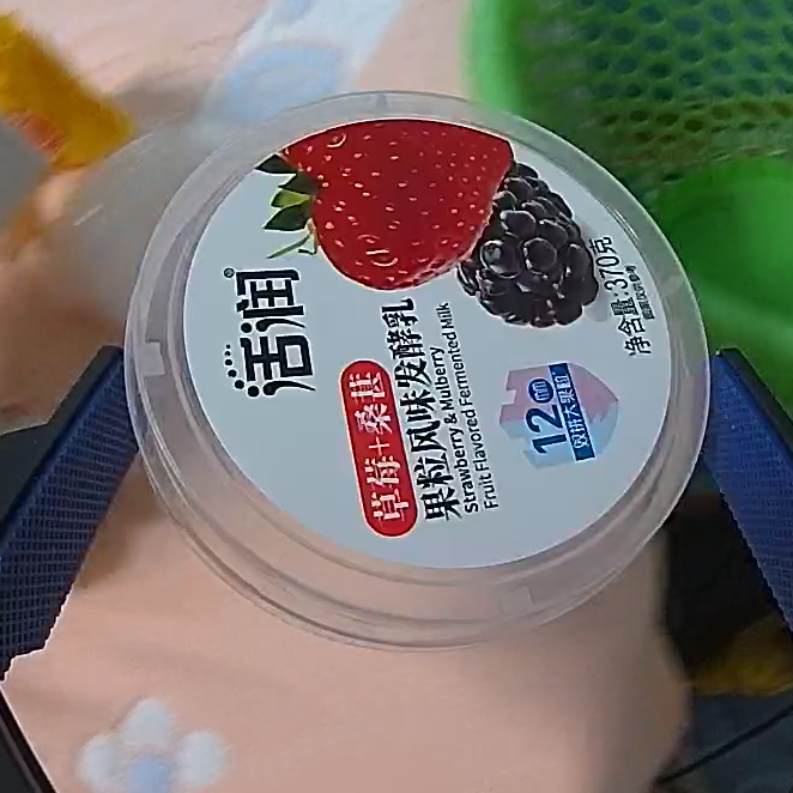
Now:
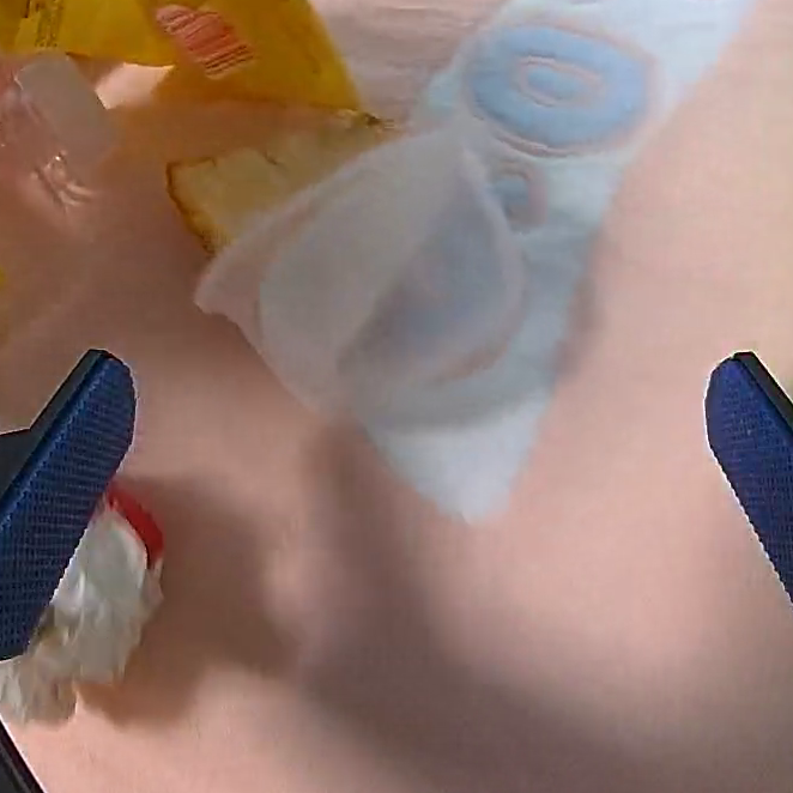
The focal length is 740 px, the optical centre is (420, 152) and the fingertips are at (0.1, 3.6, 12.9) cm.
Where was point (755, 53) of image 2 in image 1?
[416, 14]
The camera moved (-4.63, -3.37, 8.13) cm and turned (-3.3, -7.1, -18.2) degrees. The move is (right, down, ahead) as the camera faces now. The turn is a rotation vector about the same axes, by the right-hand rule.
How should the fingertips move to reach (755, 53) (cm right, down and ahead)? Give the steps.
Same point in image 1: (416, 14)
Lens distortion: too large to triangulate
Estimated depth: about 20.6 cm
Right of the camera: about 10.1 cm
Down from the camera: about -3.0 cm
Offset = (right, down, depth) - fingertips = (10.1, -3.0, 20.6) - (0.1, 3.6, 12.9) = (10.0, -6.6, 7.7) cm
Between the fingers? no
